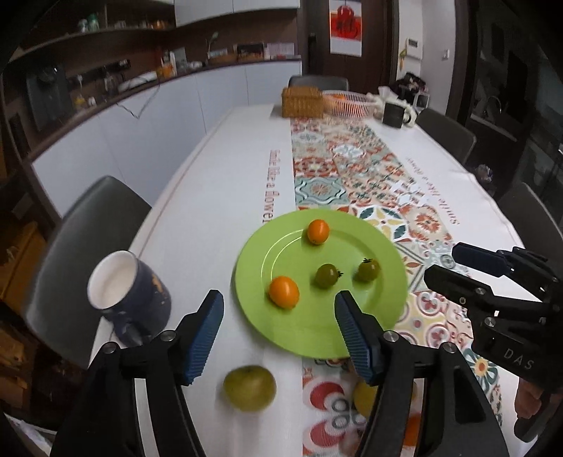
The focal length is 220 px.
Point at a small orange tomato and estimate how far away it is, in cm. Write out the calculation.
Pixel: (284, 291)
Endpoints: (269, 284), (298, 300)
Size in pixels = √((298 − 269)² + (300 − 284)²) = 33 px
Physical size ≈ 3.6 cm
Distance = focal length × physical size ÷ size in pixels = 220 × 3.6 ÷ 33 = 24.0 cm
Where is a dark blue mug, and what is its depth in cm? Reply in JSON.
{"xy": [130, 295], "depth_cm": 17.3}
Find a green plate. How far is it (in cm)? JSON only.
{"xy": [278, 249], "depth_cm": 29.6}
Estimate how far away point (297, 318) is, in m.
0.23
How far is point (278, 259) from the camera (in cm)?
28.8
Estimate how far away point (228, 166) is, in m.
0.49
